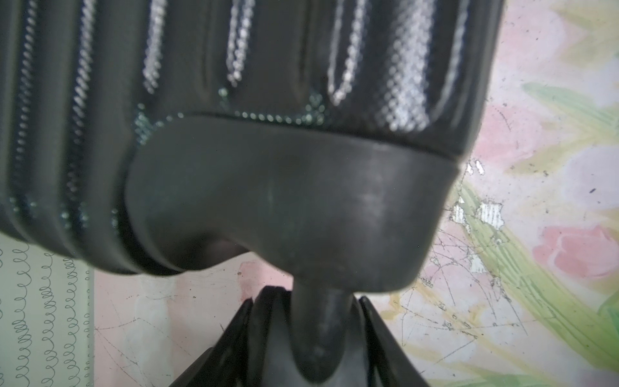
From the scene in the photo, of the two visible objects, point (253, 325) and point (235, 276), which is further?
point (235, 276)

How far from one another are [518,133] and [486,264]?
0.13 m

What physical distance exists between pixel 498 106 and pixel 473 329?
0.747 ft

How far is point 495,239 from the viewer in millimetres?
232

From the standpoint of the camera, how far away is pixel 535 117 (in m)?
0.22

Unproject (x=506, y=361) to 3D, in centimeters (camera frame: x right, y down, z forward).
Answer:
(21.6, 17.4, 23.4)

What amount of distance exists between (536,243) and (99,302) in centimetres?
63.8

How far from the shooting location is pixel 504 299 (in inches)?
9.15

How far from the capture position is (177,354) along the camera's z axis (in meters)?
0.34

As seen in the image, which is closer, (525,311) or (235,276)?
(525,311)

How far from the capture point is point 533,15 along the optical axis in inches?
8.55

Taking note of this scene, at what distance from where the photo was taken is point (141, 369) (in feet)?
1.18

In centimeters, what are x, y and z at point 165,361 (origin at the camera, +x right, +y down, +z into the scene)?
(-22.7, 26.0, 34.8)

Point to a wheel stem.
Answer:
[321, 328]

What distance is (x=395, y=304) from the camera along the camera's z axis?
0.26 metres

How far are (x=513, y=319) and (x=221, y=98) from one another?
33.6 centimetres

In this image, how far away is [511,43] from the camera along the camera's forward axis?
8.76 inches

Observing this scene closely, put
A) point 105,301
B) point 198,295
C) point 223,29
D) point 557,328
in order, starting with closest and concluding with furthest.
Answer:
1. point 223,29
2. point 557,328
3. point 198,295
4. point 105,301
